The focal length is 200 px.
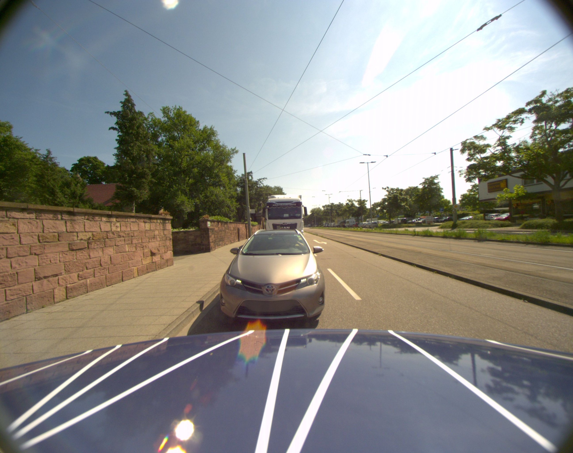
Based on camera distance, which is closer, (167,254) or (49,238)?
(49,238)

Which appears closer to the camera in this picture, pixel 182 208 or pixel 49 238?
pixel 49 238

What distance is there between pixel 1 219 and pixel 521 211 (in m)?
37.1

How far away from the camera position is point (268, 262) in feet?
13.1

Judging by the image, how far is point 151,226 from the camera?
696 centimetres

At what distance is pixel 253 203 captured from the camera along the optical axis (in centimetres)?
3759

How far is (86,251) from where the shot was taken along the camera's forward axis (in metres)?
4.67

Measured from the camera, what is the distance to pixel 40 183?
81.7 feet

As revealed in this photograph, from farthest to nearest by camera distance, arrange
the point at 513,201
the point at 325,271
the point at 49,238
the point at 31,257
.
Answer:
the point at 513,201, the point at 325,271, the point at 49,238, the point at 31,257

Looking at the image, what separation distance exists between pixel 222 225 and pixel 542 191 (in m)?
34.4

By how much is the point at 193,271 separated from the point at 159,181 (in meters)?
24.7

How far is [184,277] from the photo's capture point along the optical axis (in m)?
6.65

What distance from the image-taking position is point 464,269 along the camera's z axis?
641cm

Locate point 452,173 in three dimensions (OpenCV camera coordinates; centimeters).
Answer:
(2146, -714, 2623)

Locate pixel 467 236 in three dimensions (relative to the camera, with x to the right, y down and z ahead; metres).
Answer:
(11.68, 0.50, 13.06)

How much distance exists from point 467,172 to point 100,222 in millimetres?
29077

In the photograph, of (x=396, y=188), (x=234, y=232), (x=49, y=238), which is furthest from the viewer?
(x=396, y=188)

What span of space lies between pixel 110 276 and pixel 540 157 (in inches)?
1181

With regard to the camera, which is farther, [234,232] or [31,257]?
[234,232]

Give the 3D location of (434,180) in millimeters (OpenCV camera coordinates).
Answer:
(27992, -9222, 38453)

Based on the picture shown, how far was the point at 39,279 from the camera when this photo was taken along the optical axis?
3.78 meters

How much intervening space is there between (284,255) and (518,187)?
32847 millimetres

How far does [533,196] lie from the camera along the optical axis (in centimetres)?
2219
